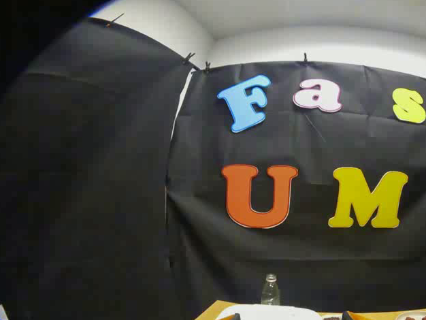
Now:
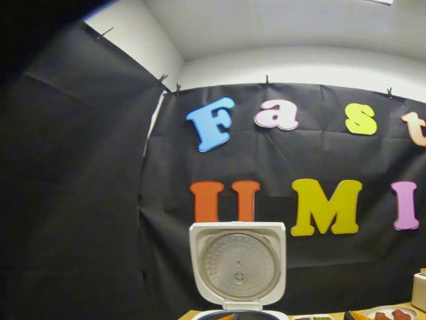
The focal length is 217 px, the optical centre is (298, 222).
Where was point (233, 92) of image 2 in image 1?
[268, 69]
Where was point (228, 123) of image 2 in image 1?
[263, 102]
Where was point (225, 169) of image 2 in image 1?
[260, 152]
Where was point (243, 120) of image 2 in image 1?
[280, 100]
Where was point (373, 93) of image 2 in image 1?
[421, 79]
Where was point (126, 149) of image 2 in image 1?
[151, 131]
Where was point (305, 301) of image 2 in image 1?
[339, 300]
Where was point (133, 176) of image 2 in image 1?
[159, 159]
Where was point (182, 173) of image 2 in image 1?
[213, 155]
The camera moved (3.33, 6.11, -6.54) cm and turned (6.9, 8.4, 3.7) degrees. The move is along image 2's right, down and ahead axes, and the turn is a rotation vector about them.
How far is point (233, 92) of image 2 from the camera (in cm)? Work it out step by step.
Same point in image 1: (268, 69)
Lens distortion: too large to triangulate
Estimated depth ≈ 96.7 cm
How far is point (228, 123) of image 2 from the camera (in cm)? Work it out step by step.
Same point in image 1: (263, 102)
Lens distortion: too large to triangulate
Estimated depth ≈ 93.9 cm
